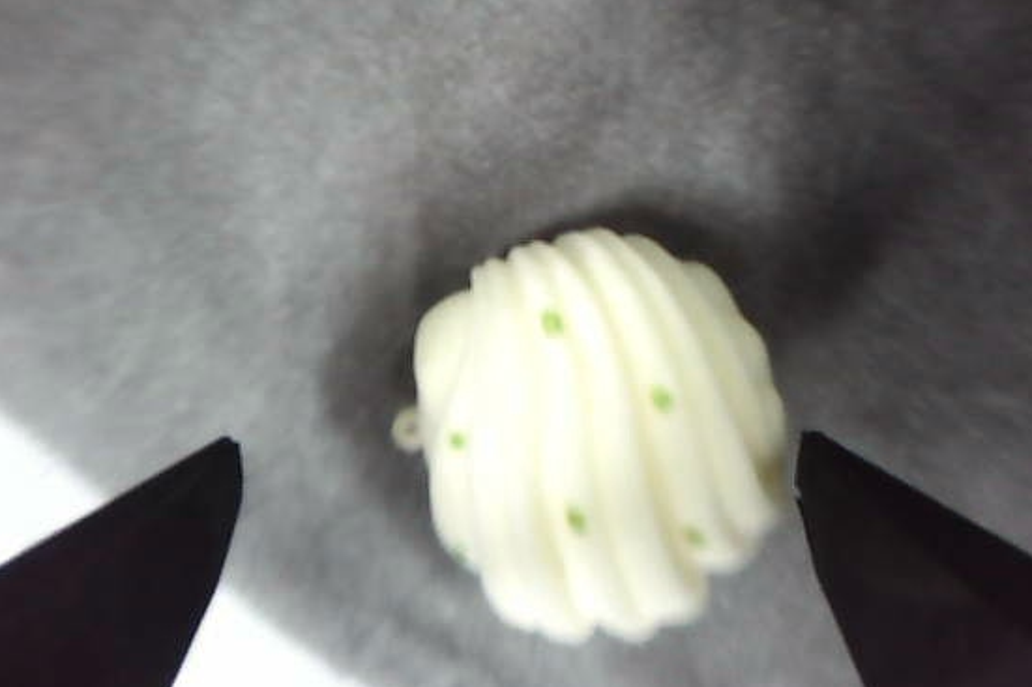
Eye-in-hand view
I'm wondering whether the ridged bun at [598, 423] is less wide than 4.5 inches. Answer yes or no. yes
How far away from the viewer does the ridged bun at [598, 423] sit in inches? 4.1 inches
